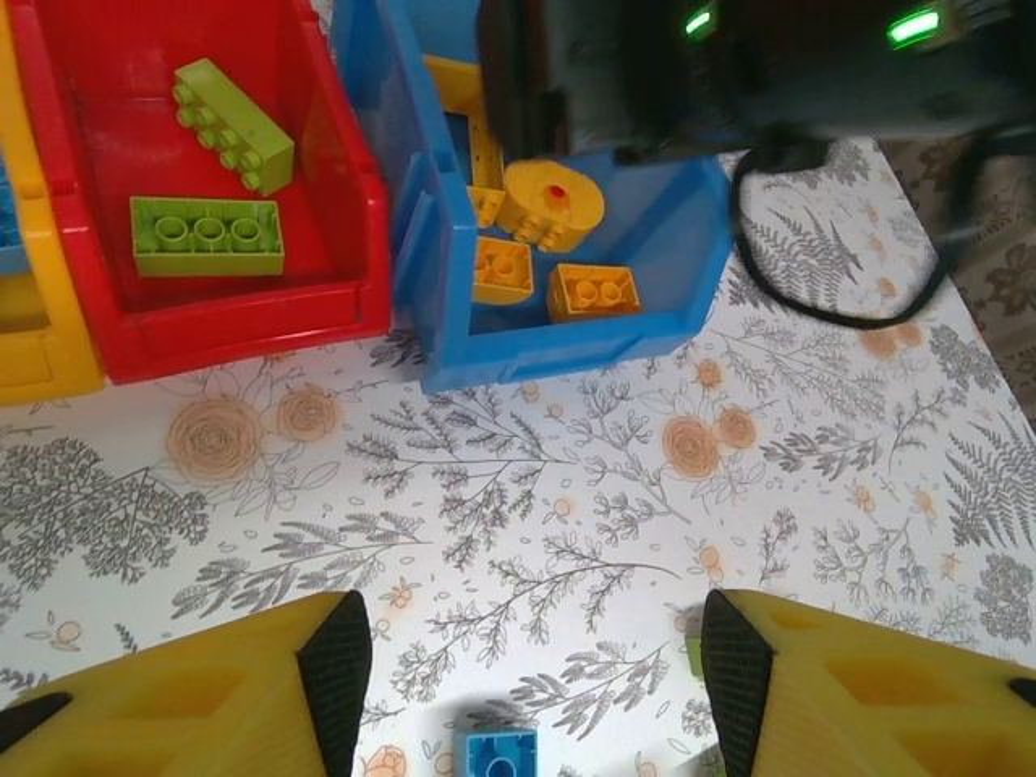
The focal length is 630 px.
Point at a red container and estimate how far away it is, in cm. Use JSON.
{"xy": [99, 60], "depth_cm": 30.1}
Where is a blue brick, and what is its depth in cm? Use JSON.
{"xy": [483, 753], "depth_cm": 26.2}
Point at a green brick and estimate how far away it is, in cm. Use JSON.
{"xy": [235, 130], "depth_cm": 31.1}
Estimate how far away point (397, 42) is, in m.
0.266
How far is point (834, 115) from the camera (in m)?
0.129
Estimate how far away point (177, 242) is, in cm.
28.9
